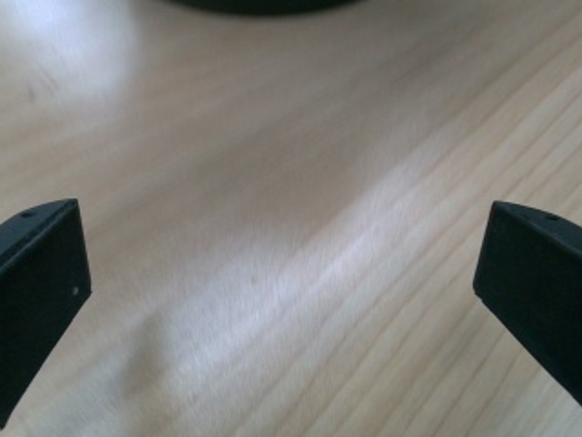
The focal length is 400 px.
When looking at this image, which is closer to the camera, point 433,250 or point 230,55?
point 433,250

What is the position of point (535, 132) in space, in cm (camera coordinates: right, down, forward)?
(10.2, -3.6, 17.4)

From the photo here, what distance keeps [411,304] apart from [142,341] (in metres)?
0.085

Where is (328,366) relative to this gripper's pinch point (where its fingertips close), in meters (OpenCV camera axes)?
(0.011, 0.042, 0.006)

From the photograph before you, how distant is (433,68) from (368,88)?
0.117 feet

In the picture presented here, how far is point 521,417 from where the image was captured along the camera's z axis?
11.5cm

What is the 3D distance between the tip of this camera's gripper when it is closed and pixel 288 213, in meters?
0.032

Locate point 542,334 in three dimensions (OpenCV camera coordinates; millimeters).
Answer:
(49, 23, 82)

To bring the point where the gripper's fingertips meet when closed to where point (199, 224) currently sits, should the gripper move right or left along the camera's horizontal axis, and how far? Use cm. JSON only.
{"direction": "left", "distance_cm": 3.3}

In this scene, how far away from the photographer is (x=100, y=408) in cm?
10.7

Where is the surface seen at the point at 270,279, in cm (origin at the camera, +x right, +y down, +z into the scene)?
(-0.7, 2.0, 13.1)

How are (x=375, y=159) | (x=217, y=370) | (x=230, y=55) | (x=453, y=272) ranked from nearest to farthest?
(x=217, y=370) → (x=453, y=272) → (x=375, y=159) → (x=230, y=55)

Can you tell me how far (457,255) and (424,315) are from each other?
0.086 feet

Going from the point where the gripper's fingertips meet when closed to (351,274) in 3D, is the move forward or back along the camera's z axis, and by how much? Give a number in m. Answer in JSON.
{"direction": "forward", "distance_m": 0.022}

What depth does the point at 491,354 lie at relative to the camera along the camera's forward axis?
0.124m

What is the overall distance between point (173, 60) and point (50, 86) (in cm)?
5.7

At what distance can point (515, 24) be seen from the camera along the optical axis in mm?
212

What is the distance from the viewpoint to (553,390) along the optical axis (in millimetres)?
120

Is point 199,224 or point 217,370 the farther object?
point 199,224

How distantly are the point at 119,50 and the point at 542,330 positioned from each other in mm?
197

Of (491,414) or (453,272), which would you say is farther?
(453,272)

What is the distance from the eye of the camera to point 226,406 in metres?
0.110

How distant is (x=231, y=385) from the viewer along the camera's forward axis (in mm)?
113

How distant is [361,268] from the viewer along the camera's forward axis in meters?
0.135

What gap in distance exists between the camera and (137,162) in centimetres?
15.1

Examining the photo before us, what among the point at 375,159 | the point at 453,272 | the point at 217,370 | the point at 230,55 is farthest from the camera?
the point at 230,55
